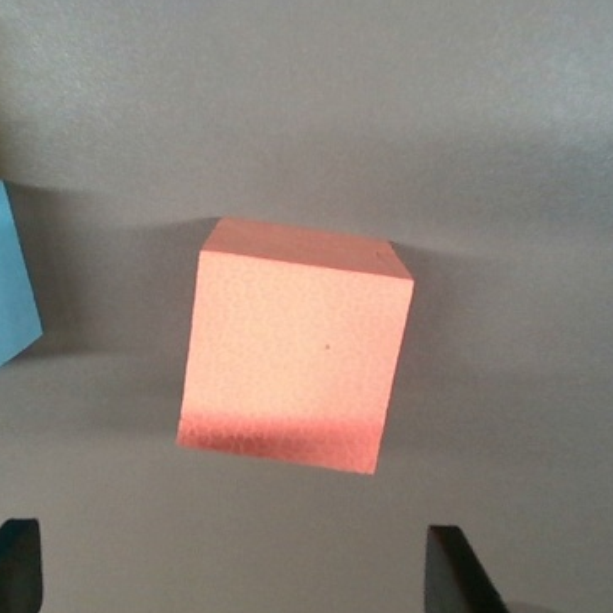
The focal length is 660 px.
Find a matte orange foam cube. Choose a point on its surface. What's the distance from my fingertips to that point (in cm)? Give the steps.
Where the fingertips would meet: at (234, 558), depth: about 16.4 cm
Matte orange foam cube: at (298, 321), depth: about 18.2 cm
Forward = object depth - fingertip depth = 18.2 - 16.4 = 1.8 cm
Right of the fingertips: about 1.7 cm
Down from the fingertips: about -5.9 cm
Total distance = sqrt(forward^2 + right^2 + down^2) = sqrt(1.8^2 + 1.7^2 + (-5.9)^2) = 6.4 cm
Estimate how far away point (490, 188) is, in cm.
22.9
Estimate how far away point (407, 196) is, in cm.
23.1
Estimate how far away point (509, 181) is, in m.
0.228
